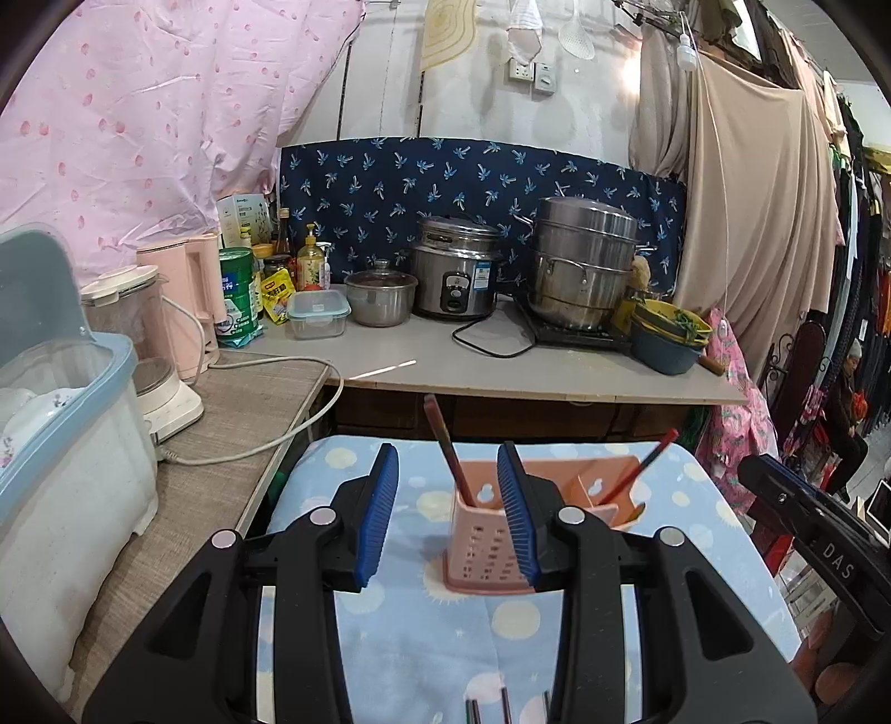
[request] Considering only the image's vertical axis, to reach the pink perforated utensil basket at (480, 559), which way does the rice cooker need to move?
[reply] Down
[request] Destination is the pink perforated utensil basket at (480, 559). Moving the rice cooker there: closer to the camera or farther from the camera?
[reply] Closer
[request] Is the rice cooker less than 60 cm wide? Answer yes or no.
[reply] Yes
